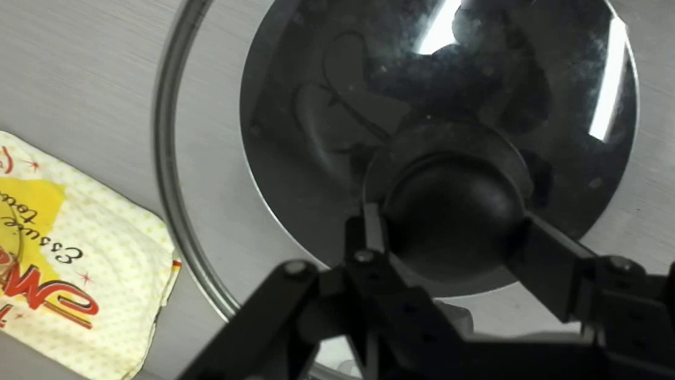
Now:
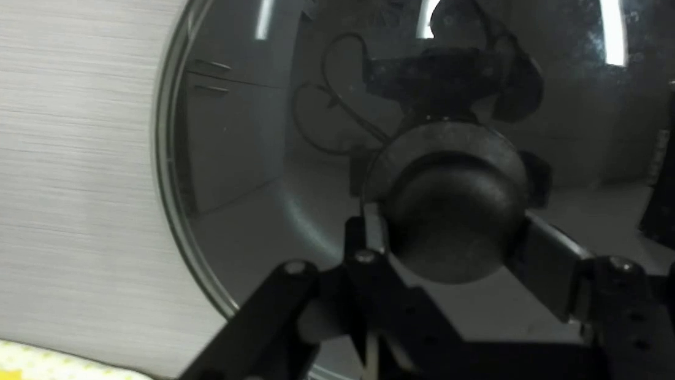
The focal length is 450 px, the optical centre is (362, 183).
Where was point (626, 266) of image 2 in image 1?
on the gripper
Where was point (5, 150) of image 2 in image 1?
[105, 12]
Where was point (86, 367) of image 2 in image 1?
[117, 199]
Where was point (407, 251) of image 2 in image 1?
moved
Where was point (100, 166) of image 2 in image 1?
hidden
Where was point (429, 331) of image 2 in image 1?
on the gripper
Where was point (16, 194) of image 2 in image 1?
[104, 50]
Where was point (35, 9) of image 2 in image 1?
out of view
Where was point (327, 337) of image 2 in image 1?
on the gripper
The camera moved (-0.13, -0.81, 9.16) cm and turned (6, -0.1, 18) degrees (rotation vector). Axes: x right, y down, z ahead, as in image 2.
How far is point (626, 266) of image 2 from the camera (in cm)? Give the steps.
Same point in image 1: it moves with the camera, so can't triangulate
Estimated depth ≈ 12.0 cm
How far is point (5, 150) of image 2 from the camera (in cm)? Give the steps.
Same point in image 1: (105, 12)
Lens distortion: small
Corrected for the turn = (105, 12) rotated by (-6, 0.1, -18) degrees = (80, 148)
Shift in x = 80 − 5 = 75 px
Pixels from centre = 80 − 362 = -282 px
Depth = (focal length × move right − pixels from centre × move ahead) / shift = (450 × (-0.13) − (-282) × 9.16) / 75 = (-58.5 − (-2583.12)) / 75 = 2524.62 / 75 = 33.7 cm
